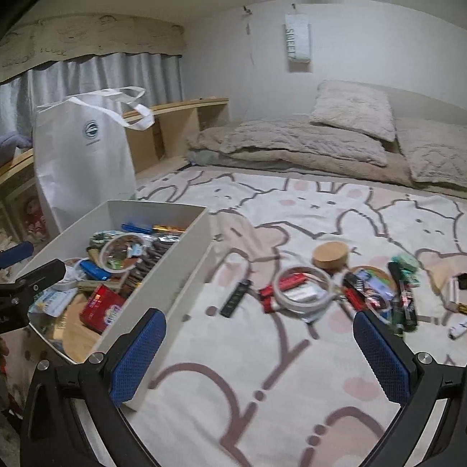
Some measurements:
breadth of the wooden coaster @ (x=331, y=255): 2.6 inches
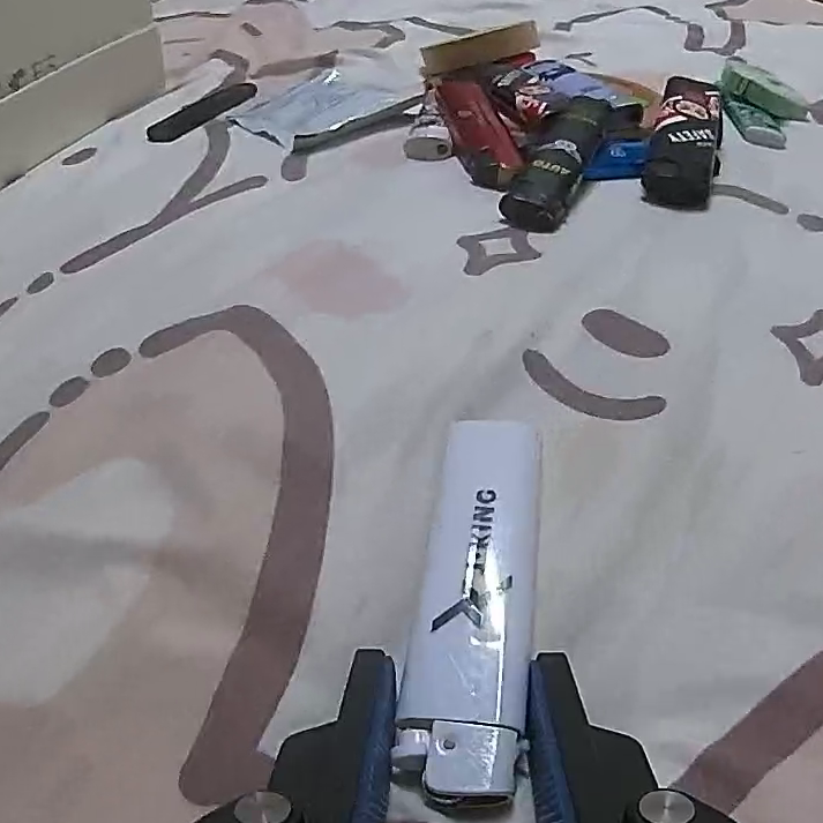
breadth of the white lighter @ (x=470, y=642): 0.8 inches
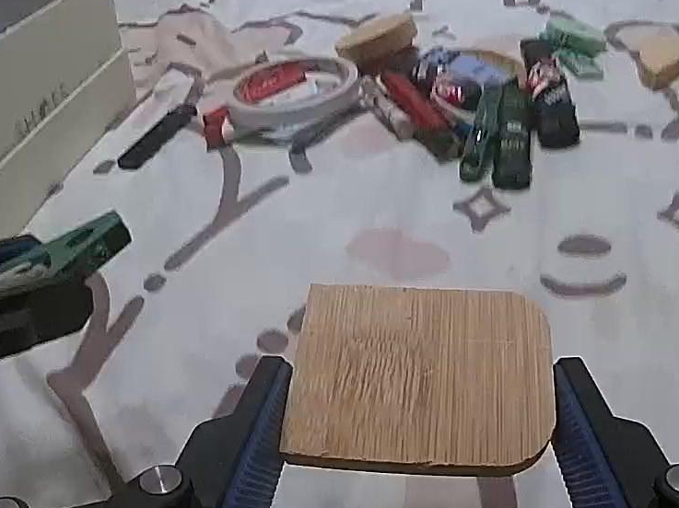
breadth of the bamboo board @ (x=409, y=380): 2.1 inches
